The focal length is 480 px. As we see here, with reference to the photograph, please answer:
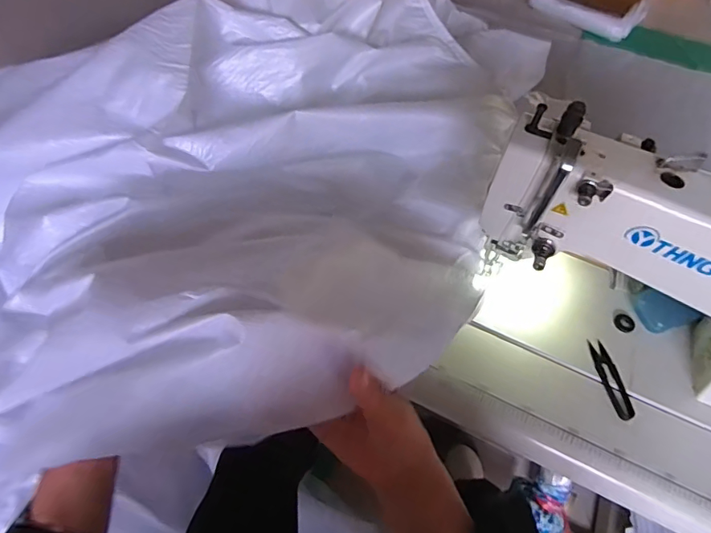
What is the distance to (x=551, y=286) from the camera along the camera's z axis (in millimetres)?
654

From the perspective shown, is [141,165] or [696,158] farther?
[141,165]

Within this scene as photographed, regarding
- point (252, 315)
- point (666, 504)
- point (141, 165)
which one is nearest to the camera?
point (252, 315)

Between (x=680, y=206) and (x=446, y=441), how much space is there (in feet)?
2.697

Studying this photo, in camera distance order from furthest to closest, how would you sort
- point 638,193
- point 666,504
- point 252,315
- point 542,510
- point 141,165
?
point 542,510, point 141,165, point 666,504, point 638,193, point 252,315

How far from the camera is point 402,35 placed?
876mm

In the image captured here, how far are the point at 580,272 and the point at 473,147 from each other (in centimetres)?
24.0

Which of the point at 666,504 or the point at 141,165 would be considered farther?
the point at 141,165

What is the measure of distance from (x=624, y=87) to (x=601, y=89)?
10.8 centimetres

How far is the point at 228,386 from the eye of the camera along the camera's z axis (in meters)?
0.349

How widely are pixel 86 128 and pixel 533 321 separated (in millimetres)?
662

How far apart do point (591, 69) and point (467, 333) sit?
236.2 cm

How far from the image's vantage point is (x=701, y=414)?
0.567m

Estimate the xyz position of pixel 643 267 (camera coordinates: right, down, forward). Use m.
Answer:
(0.289, 0.001, 0.484)

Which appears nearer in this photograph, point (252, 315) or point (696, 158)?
point (252, 315)

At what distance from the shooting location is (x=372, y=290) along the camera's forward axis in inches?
16.20

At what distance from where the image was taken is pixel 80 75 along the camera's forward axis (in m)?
0.678

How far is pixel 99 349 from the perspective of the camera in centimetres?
35.5

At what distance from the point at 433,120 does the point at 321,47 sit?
0.213m

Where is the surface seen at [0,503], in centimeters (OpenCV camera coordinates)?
(-34.6, 23.0, 45.9)

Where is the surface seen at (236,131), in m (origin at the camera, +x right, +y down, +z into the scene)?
(-0.160, -0.182, 0.630)

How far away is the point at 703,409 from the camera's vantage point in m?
0.568

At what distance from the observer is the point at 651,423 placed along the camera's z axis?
543mm
